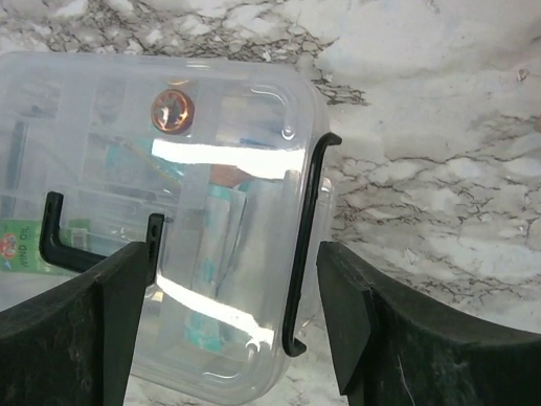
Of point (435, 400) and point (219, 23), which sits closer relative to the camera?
point (435, 400)

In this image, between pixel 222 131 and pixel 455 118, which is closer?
pixel 222 131

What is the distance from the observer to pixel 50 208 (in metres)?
0.226

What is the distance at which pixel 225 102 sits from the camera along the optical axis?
20.4 cm

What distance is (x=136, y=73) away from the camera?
0.221 metres

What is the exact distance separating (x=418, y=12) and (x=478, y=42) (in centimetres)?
4.8

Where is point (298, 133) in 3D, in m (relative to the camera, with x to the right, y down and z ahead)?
(0.013, -0.032, 0.190)

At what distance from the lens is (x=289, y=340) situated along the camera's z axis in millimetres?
190

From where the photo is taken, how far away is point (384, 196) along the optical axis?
1.002ft

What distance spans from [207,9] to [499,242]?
0.293m

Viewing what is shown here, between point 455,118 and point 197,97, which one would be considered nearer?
point 197,97

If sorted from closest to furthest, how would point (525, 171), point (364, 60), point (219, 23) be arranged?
1. point (525, 171)
2. point (364, 60)
3. point (219, 23)

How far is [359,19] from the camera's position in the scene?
31.6 centimetres

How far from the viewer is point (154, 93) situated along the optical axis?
8.59 inches

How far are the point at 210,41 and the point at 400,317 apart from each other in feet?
1.061

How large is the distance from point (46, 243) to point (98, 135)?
0.221ft

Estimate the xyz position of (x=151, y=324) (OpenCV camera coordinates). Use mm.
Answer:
(-65, 66, 220)

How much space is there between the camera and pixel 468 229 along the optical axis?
0.289 m

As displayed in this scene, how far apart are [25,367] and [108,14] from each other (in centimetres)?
39.6

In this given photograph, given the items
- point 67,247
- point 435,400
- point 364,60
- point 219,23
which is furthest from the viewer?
point 219,23

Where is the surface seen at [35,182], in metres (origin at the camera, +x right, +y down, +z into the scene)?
(-0.140, -0.012, 0.236)

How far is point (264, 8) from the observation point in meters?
0.338

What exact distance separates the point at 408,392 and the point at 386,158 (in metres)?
0.250
